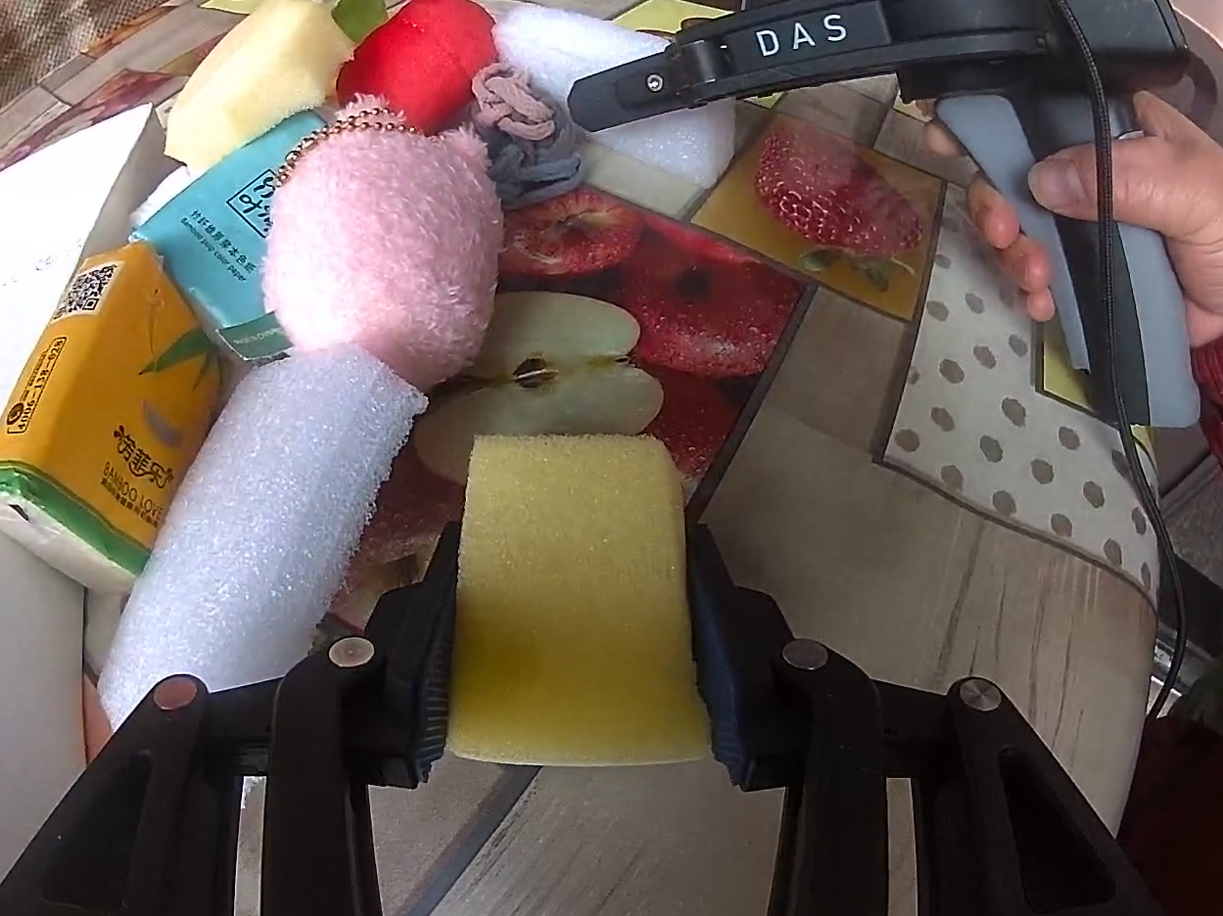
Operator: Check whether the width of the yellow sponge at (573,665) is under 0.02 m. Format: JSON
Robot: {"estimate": false}
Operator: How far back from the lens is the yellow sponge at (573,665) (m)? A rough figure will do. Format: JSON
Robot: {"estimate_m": 0.09}
